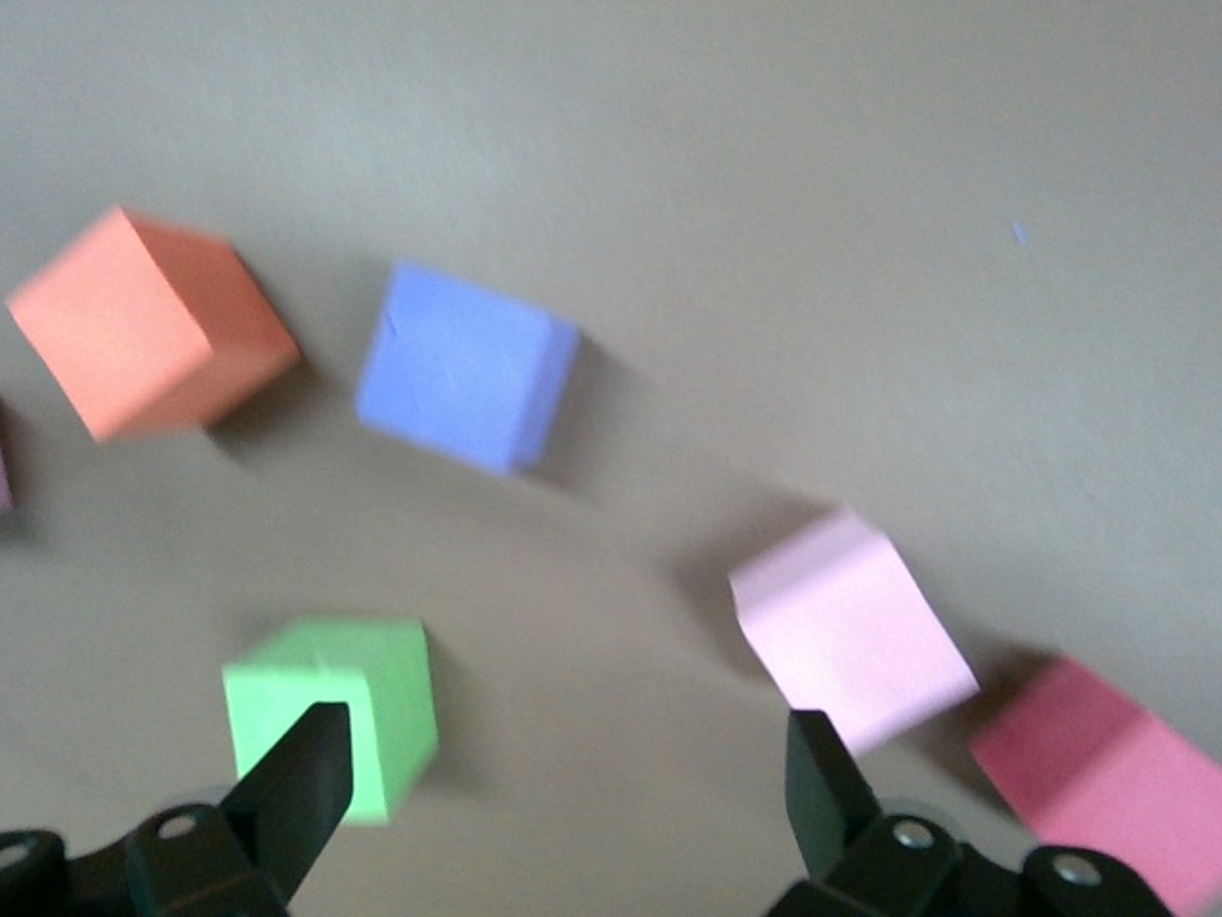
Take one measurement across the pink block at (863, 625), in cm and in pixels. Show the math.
Real size ~ 5.8 cm
Edges: (775, 681), (919, 591)
Size in pixels = sqrt((919 - 775)**2 + (681 - 591)**2) = 170 px
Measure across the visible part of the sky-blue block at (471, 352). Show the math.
Real size ~ 6.0 cm
Edges: (439, 450), (492, 291)
Size in pixels = sqrt((492 - 439)**2 + (450 - 291)**2) = 168 px
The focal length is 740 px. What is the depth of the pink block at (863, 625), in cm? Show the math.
Depth = focal length * real size / size in pixels = 740 * 5.8 / 170 = 25.2 cm
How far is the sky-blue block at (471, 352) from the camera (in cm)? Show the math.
Depth = focal length * real size / size in pixels = 740 * 6.0 / 168 = 26.4 cm
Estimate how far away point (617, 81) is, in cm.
30.1
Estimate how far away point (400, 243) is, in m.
0.319
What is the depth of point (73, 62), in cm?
32.4
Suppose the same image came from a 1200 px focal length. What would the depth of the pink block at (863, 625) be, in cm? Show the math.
Depth = focal length * real size / size in pixels = 1200 * 5.8 / 170 = 40.9 cm
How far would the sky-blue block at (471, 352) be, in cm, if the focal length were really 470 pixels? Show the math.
Depth = focal length * real size / size in pixels = 470 * 6.0 / 168 = 16.8 cm
